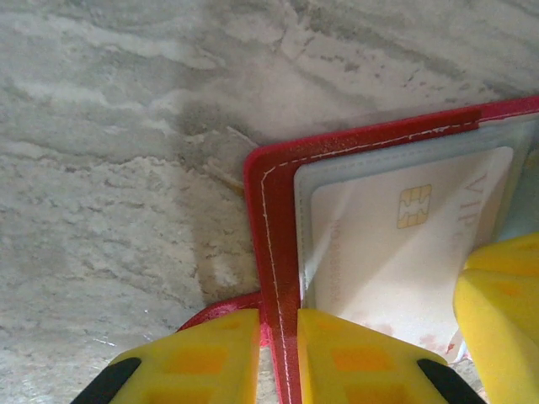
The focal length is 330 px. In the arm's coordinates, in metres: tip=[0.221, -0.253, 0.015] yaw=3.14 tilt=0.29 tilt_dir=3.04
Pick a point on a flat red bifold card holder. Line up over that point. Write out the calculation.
Flat red bifold card holder: pixel (274, 252)
Going straight down, the gripper lands at: (278, 326)
Error right in the image ≈ -0.002 m
Error up in the image ≈ 0.027 m
Image right, in the arm's axes = (cos(yaw), sin(yaw)) = (cos(3.14), sin(3.14)) = (-1.000, 0.002)
Image up, in the arm's axes = (-sin(yaw), cos(yaw)) = (-0.002, -1.000)
Move = error right * image right + error up * image up = -0.002 * (-1.000, 0.002) + 0.027 * (-0.002, -1.000) = (0.002, -0.027) m
New position = tip + move = (0.221, -0.253) + (0.002, -0.027) = (0.223, -0.280) m
Distance to move = sqrt(0.002^2 + (-0.027)^2) = 0.027 m
Lined up before the move (within 0.02 m)? 0.027 >= 0.02, so no
